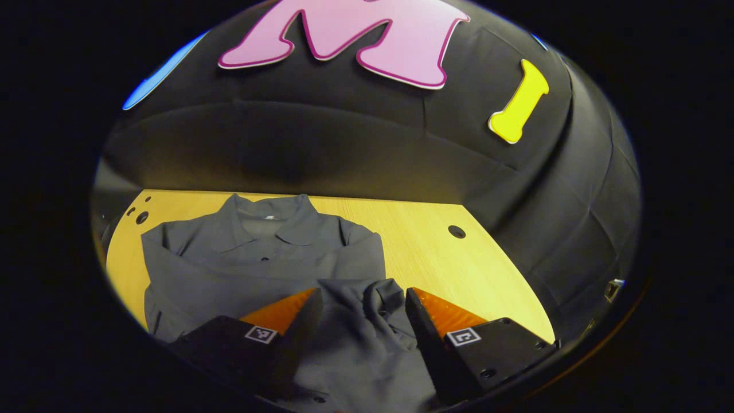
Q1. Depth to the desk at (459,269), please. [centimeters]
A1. ~32.0 centimeters.

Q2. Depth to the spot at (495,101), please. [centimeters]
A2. ~24.1 centimeters.

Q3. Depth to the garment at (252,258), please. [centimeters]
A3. ~23.6 centimeters.

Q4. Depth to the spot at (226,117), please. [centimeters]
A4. ~19.4 centimeters.

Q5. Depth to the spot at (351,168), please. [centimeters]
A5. ~34.1 centimeters.

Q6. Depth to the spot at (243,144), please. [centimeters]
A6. ~24.7 centimeters.

